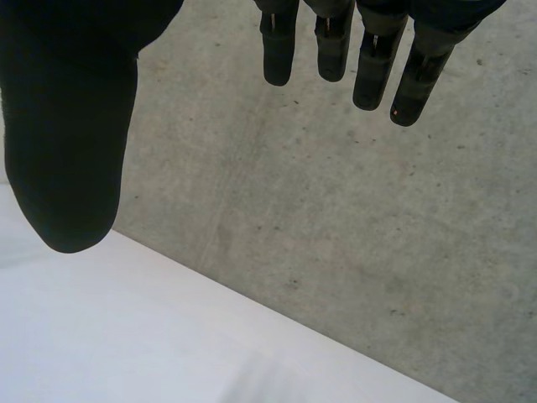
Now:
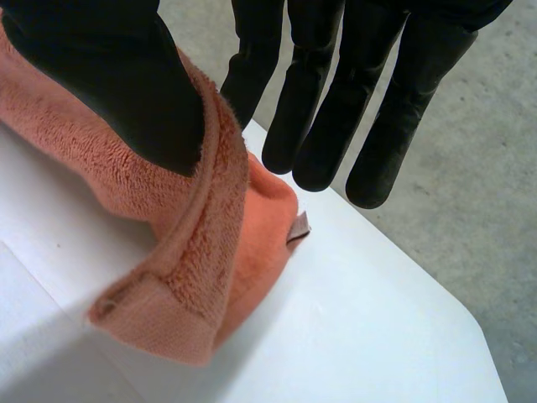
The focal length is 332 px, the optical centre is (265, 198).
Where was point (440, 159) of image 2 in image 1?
[401, 282]
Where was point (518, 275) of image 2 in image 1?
[512, 368]
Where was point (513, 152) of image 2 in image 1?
[457, 261]
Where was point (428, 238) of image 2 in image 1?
[420, 354]
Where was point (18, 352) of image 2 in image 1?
out of view
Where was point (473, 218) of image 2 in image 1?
[450, 326]
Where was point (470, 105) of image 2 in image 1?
[406, 233]
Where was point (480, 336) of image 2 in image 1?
out of view
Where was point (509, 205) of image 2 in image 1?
[474, 306]
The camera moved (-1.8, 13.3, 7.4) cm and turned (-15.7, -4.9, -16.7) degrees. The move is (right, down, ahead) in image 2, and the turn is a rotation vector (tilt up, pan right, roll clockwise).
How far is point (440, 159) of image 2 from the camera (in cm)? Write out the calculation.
Match in image 1: (401, 282)
Lens distortion: small
Corrected for the turn = (401, 282) rotated by (15.7, 4.9, 16.7) degrees = (411, 231)
Disparity in y = 231 - 159 = 72 px
Pixels from centre = 231 - 198 = 33 px
Depth = (focal length * move down - pixels from centre * move ahead) / disparity = (332 * 13.3 - 33 * 7.4) / 72 = (4415.6 - 244.2) / 72 = 4171.4 / 72 = 57.9 cm
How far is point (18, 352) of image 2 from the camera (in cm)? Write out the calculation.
Match in image 1: out of view, so can't triangulate
Depth by eye ≈ 15.3 cm
